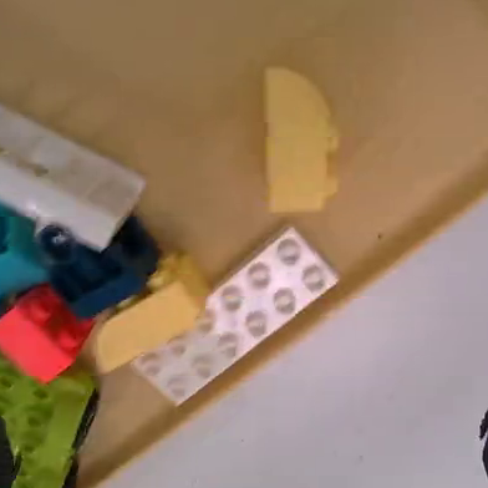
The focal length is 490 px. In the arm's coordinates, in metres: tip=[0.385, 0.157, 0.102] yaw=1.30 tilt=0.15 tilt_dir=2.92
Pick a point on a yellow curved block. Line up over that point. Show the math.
Yellow curved block: at (298, 146)
Where the gripper would land: (249, 257)
Error right in the image ≈ 0.017 m
Error up in the image ≈ 0.047 m
Image right, in the arm's axes = (cos(yaw), sin(yaw)) = (cos(1.30), sin(1.30)) = (0.267, 0.964)
Image up, in the arm's axes = (-sin(yaw), cos(yaw)) = (-0.964, 0.267)
Move = error right × image right + error up × image up = 0.017 × (0.267, 0.964) + 0.047 × (-0.964, 0.267) = (-0.041, 0.029) m
Goal = tip + move = (0.385, 0.157) + (-0.041, 0.029) = (0.344, 0.186) m
Distance to move = √((-0.041)² + 0.029²) = 0.050 m
Lined up before moving (within 0.02 m)? 0.050 ≥ 0.02, so no
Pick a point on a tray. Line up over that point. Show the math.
Tray: at (428, 96)
Where the gripper would land: (249, 257)
Error right in the image ≈ 0.070 m
Error up in the image ≈ 0.064 m
Image right, in the arm's axes = (cos(yaw), sin(yaw)) = (cos(1.30), sin(1.30)) = (0.267, 0.964)
Image up, in the arm's axes = (-sin(yaw), cos(yaw)) = (-0.964, 0.267)
Move = error right × image right + error up × image up = 0.070 × (0.267, 0.964) + 0.064 × (-0.964, 0.267) = (-0.043, 0.085) m
Goal = tip + move = (0.385, 0.157) + (-0.043, 0.085) = (0.342, 0.242) m
Distance to move = √((-0.043)² + 0.085²) = 0.095 m
Lined up before moving (within 0.02 m)? 0.095 ≥ 0.02, so no
